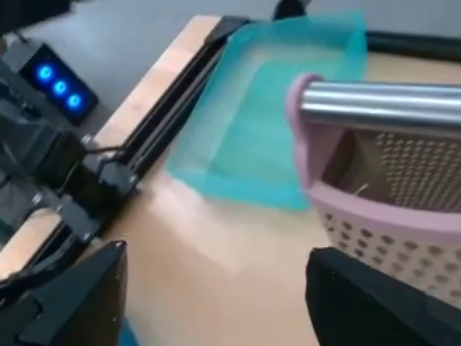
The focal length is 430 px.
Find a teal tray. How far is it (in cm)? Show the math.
Pixel: (231, 161)
Opposite edges: (231, 199), (307, 17)
Apparent size = sqrt((307 - 231)^2 + (199 - 17)^2) = 197 px
Real size ≈ 26.6 cm
Distance = focal length * real size / apparent size = 430 * 26.6 / 197 = 58.1 cm
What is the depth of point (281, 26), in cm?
59.5
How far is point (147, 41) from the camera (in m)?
2.736
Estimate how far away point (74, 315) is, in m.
0.067
